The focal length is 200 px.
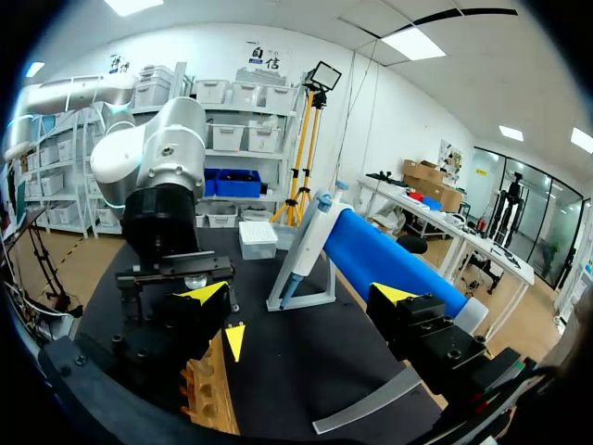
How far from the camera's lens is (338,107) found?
2.25m

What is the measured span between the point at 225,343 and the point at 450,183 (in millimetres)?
4986

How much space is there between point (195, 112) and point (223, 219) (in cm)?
164.7

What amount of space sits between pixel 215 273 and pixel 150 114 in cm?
234.4

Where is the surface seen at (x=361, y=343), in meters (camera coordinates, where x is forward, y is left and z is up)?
(0.328, -0.127, -0.262)

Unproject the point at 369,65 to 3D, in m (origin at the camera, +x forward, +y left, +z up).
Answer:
(2.088, -1.005, 2.207)

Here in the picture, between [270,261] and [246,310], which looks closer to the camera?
[246,310]

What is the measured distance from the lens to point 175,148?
0.622 feet

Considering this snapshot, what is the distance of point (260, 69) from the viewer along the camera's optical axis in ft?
5.80

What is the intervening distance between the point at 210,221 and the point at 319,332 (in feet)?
5.47

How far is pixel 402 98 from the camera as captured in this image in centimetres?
246.3

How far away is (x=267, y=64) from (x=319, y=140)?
3.904 feet

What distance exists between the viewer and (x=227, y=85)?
53.95 inches

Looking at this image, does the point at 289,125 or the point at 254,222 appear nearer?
the point at 254,222

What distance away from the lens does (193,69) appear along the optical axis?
1.50 m

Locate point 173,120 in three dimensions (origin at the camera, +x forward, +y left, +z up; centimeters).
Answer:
(20.9, 17.9, 13.5)

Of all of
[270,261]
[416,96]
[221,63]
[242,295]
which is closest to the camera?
[242,295]

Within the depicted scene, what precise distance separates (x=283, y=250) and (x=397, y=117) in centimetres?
303.9

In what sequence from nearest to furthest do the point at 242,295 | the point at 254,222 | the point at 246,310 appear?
1. the point at 246,310
2. the point at 242,295
3. the point at 254,222

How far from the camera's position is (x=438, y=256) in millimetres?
2313

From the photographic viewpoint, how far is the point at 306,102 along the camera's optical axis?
5.720 ft

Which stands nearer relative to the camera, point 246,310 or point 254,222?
point 246,310

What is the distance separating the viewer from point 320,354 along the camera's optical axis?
0.987 ft
